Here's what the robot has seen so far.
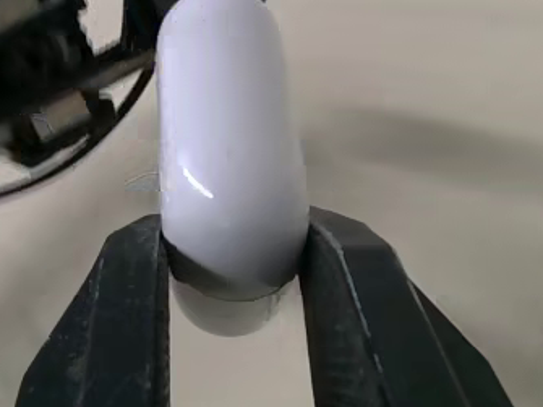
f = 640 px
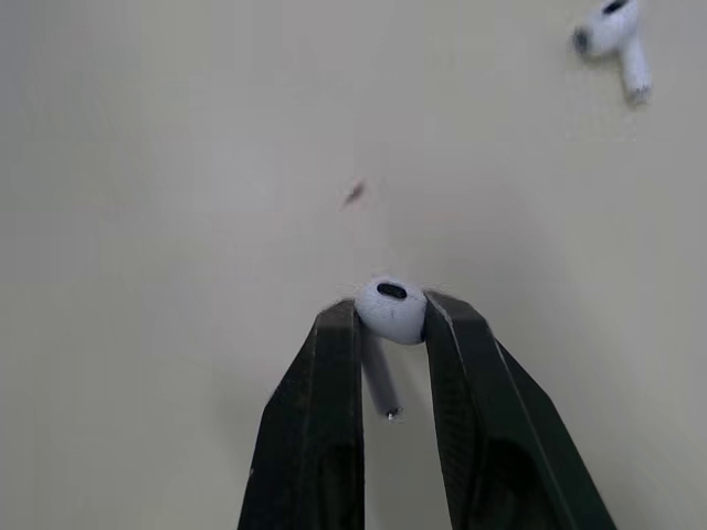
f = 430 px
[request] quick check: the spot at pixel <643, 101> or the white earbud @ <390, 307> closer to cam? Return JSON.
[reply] {"estimate": "white earbud @ <390, 307>"}
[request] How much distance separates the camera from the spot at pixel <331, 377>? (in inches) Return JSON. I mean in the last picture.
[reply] {"estimate_in": 2.7}
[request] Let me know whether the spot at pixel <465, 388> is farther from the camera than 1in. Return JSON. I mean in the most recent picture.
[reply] {"estimate": true}
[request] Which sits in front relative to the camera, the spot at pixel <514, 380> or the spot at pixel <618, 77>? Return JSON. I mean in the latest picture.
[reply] {"estimate": "spot at pixel <514, 380>"}
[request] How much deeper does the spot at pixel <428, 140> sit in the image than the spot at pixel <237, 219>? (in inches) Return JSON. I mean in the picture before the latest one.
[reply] {"estimate_in": 7.0}
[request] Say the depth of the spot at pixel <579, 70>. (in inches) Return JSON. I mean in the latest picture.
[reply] {"estimate_in": 5.3}
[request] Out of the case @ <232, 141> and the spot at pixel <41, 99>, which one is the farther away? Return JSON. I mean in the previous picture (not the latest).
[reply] {"estimate": "spot at pixel <41, 99>"}
